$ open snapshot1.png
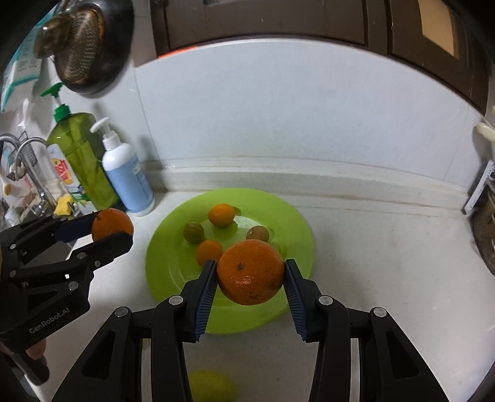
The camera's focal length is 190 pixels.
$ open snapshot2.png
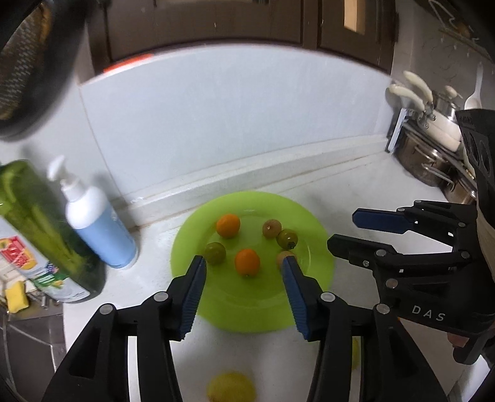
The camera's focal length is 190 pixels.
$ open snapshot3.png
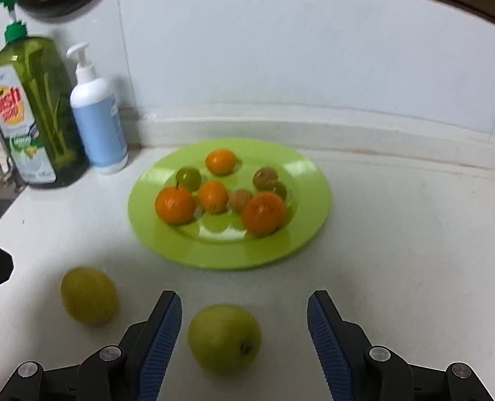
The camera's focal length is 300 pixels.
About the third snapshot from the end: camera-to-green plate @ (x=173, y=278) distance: 21.4 centimetres
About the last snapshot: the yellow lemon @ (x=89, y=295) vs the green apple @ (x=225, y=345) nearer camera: The green apple
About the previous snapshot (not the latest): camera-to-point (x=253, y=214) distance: 30.6 centimetres
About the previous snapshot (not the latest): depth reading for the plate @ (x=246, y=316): 19.1 centimetres
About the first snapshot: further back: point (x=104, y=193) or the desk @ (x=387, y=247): Point (x=104, y=193)
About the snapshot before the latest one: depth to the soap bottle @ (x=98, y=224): 17.1 centimetres
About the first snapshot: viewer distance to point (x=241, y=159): 30.6 centimetres
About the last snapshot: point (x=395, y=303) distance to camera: 22.2 centimetres
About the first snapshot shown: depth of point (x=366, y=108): 20.4 centimetres
